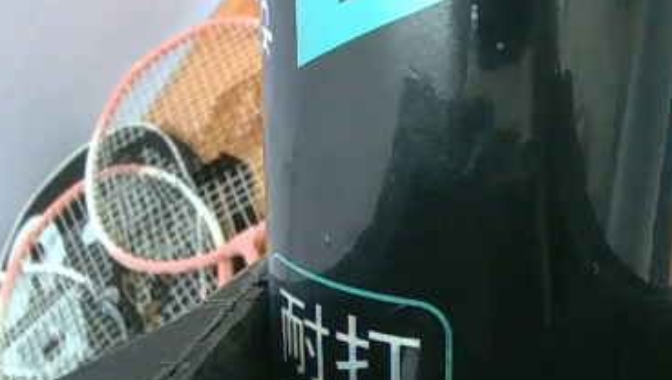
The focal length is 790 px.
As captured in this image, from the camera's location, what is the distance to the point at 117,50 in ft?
2.416

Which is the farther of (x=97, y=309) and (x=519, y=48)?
(x=97, y=309)

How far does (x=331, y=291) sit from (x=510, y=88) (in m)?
0.034

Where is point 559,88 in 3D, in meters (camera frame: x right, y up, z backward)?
(0.025, 0.011, -0.084)

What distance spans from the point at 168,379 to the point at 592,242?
0.050 metres

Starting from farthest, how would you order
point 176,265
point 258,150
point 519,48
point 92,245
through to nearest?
point 92,245 > point 258,150 > point 176,265 > point 519,48

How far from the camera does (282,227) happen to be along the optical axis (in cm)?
10.6

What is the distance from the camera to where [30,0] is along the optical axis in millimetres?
683

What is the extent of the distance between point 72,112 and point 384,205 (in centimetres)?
68.6

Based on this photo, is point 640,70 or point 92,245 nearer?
point 640,70

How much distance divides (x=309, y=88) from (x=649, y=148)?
4.1cm

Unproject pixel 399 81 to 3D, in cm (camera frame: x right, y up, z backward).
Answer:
(0.7, 1.2, -8.8)

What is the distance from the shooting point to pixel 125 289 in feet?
1.964

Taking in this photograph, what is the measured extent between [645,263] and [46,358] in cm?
60.9

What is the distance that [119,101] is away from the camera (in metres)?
0.686

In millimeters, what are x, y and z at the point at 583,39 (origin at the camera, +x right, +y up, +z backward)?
(27, 17, -83)

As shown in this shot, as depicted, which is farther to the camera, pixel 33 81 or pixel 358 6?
pixel 33 81

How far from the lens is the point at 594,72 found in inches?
3.32

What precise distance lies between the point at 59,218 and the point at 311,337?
619 mm

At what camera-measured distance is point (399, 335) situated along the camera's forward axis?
9.4 centimetres

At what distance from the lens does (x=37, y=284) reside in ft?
2.220

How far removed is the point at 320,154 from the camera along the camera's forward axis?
0.314 ft

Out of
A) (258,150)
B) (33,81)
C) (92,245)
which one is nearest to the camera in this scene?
(258,150)
